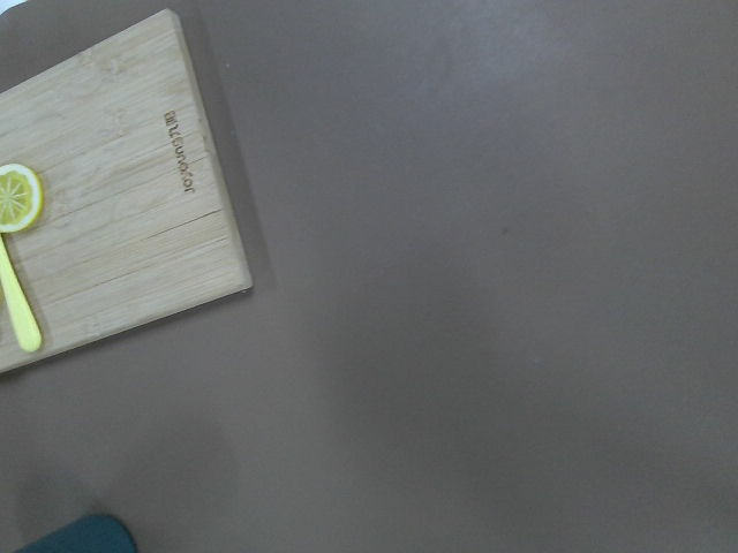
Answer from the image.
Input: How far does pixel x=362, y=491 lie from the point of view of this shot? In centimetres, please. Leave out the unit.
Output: 40.6
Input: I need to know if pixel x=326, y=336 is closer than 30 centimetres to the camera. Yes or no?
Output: No
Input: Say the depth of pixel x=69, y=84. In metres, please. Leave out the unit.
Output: 0.460
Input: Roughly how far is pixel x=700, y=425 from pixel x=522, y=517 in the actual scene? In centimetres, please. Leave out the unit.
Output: 13.4
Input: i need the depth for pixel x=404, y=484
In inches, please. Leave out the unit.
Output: 15.7
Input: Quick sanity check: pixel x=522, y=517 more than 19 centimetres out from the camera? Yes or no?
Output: Yes
